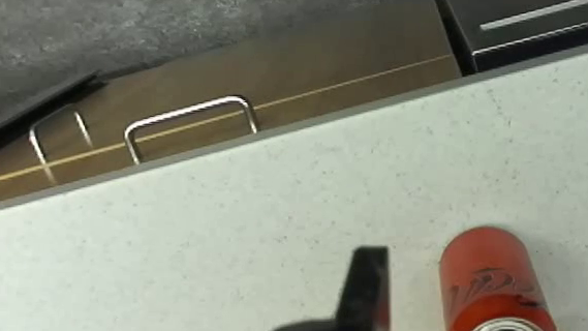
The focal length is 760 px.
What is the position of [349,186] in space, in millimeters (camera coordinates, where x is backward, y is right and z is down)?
(-533, 39, 15)

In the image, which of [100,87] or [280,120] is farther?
[100,87]

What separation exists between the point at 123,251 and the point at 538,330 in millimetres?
302

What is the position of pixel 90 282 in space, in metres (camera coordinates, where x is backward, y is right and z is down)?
(-0.583, -0.143, 0.085)

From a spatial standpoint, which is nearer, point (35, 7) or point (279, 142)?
point (279, 142)

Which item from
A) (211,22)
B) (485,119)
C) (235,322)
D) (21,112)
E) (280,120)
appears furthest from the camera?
(211,22)

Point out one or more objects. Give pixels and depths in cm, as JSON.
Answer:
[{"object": "red can", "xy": [490, 288], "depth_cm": 44.7}, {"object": "worktop", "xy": [240, 251], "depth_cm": 56.0}]

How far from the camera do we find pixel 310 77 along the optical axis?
2.604 feet

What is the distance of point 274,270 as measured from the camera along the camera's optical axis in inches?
22.07

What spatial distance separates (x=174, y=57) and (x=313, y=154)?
3.236ft

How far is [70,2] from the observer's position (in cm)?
147.0

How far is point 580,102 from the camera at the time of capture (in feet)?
1.604

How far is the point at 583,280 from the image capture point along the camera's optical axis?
1.735 ft

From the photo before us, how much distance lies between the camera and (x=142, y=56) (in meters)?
1.479

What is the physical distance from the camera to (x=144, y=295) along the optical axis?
580 millimetres

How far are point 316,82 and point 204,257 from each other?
0.258 metres

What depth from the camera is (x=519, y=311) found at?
0.423 metres

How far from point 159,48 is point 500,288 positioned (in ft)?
3.687
